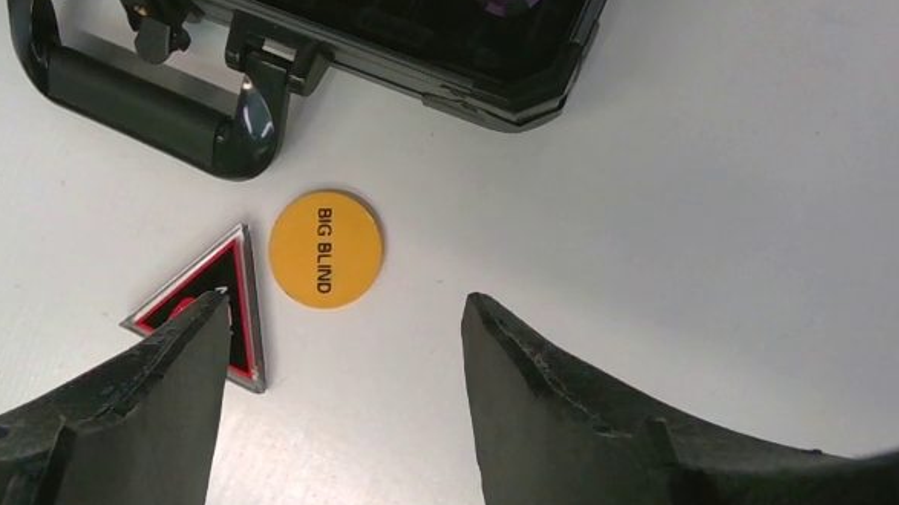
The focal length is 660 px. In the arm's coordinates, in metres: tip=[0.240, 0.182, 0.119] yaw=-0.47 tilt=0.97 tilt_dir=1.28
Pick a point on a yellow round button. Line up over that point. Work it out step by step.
Yellow round button: at (326, 237)
Going straight down, the gripper lands at: (420, 289)
Gap right in the picture ≈ -0.038 m
Gap up in the picture ≈ 0.020 m
Picture right, in the arm's axes = (cos(yaw), sin(yaw)) = (cos(-0.47), sin(-0.47)) = (0.892, -0.453)
Picture up, in the arm's axes = (-sin(yaw), cos(yaw)) = (0.453, 0.892)
Move = gap right · picture right + gap up · picture up = -0.038 · (0.892, -0.453) + 0.020 · (0.453, 0.892) = (-0.025, 0.035) m
Target = tip + move = (0.240, 0.182) + (-0.025, 0.035) = (0.215, 0.217) m
Distance to move = √((-0.025)² + 0.035²) = 0.043 m
Lined up to begin with (within 0.02 m)? 0.043 ≥ 0.02, so no
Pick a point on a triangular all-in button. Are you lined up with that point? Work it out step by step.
Triangular all-in button: at (219, 274)
Going straight down, the gripper lands at: (420, 289)
Gap right in the picture ≈ -0.083 m
Gap up in the picture ≈ 0.005 m
Picture right, in the arm's axes = (cos(yaw), sin(yaw)) = (cos(-0.47), sin(-0.47)) = (0.892, -0.453)
Picture up, in the arm's axes = (-sin(yaw), cos(yaw)) = (0.453, 0.892)
Move = gap right · picture right + gap up · picture up = -0.083 · (0.892, -0.453) + 0.005 · (0.453, 0.892) = (-0.072, 0.042) m
Target = tip + move = (0.240, 0.182) + (-0.072, 0.042) = (0.168, 0.224) m
Distance to move = √((-0.072)² + 0.042²) = 0.083 m
Lined up (within 0.02 m)? 0.083 ≥ 0.02, so no
